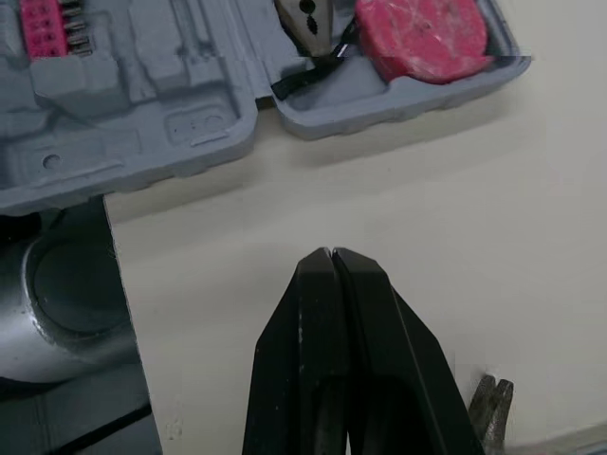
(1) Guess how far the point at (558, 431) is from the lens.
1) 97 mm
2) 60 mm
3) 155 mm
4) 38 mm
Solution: 3)
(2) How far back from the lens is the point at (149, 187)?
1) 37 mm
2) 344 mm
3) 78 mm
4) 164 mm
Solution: 4)
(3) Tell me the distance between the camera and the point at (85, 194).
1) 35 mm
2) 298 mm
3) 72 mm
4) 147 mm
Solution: 4)
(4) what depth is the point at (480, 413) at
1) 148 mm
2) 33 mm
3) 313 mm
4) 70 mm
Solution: 1)
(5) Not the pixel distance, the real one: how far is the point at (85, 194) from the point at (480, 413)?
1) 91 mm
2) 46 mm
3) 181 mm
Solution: 3)
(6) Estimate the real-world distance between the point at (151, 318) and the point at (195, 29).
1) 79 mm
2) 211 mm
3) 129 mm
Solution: 3)
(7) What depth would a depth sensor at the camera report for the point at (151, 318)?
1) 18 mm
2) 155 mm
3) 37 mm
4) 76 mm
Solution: 2)
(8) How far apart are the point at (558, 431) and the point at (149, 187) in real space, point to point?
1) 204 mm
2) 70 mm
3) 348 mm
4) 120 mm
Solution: 1)
